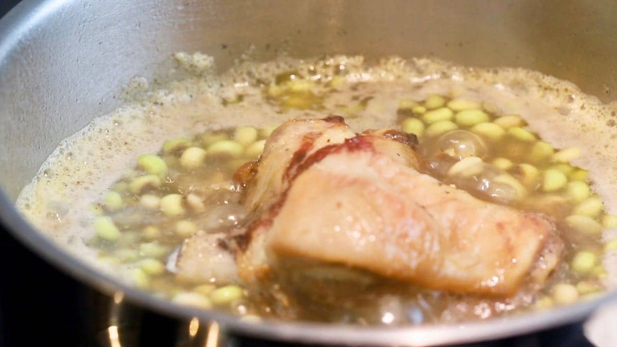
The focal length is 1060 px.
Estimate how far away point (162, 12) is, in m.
0.400
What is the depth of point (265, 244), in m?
0.304
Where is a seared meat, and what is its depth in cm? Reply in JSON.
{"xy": [381, 216], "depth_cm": 29.5}
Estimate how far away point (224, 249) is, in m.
0.313
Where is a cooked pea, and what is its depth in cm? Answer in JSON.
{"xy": [192, 300], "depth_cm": 30.3}
